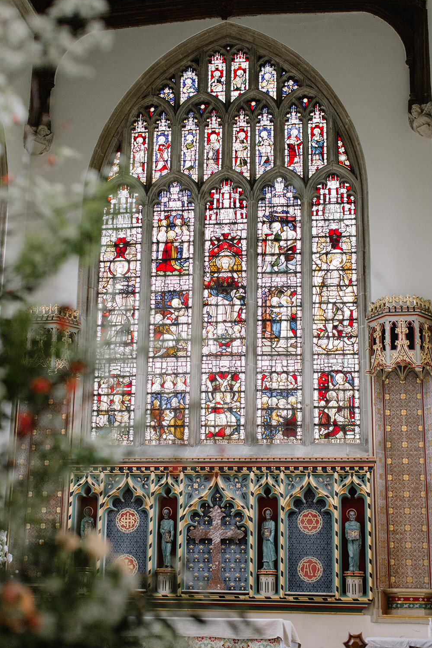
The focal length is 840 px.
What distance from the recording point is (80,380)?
134 centimetres

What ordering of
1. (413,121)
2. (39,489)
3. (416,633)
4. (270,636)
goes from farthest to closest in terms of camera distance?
(413,121) → (416,633) → (270,636) → (39,489)

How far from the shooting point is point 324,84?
10653 mm

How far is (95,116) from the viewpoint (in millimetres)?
10938

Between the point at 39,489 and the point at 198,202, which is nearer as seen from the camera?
the point at 39,489

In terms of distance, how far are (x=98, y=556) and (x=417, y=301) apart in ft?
27.3

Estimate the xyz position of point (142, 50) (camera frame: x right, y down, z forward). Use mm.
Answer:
(-978, -3625, 11102)

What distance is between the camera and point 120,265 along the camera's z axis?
35.2ft

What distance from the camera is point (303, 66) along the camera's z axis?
10.8 metres

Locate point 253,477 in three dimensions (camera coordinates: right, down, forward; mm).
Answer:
(409, 1669, 9104)

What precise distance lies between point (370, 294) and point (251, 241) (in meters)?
1.66

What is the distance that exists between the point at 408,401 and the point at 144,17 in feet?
19.7

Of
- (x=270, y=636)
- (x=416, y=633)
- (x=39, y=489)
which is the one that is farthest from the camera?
(x=416, y=633)

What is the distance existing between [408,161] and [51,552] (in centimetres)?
950

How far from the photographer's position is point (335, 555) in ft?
28.9

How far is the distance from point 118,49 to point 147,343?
1062cm

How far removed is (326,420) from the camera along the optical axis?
9679 mm

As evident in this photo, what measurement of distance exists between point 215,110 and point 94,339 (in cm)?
1019

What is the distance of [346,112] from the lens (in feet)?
34.2

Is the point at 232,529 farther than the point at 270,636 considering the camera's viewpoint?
Yes

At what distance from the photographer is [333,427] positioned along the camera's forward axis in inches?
380

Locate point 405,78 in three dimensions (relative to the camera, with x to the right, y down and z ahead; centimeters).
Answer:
(233, -301, 1030)

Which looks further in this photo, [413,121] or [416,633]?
[413,121]
